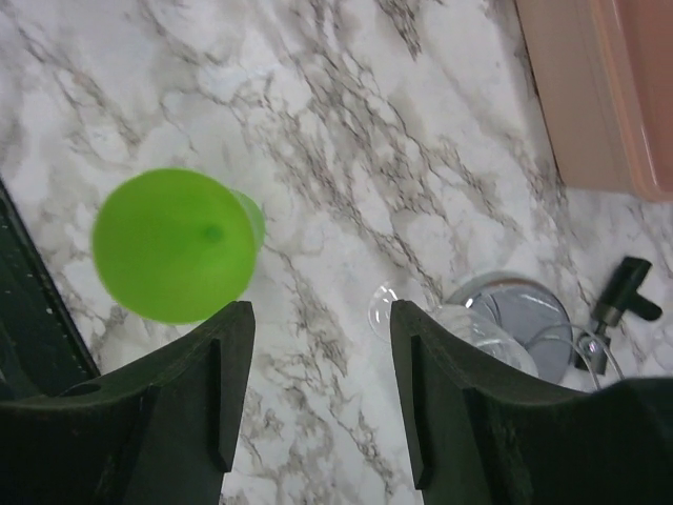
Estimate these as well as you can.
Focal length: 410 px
(1) Which one's further back, the spot at (166, 236) or the spot at (348, 402)?
1. the spot at (166, 236)
2. the spot at (348, 402)
Solution: 2. the spot at (348, 402)
(2) How far is the spot at (496, 141) from me, looking through this camera?
1. 227 mm
2. 128 mm
3. 72 mm
4. 401 mm
Solution: 4. 401 mm
(3) How far is the spot at (273, 352) away from the spot at (348, 402)?
1. 91 mm
2. 32 mm
3. 54 mm
Solution: 1. 91 mm
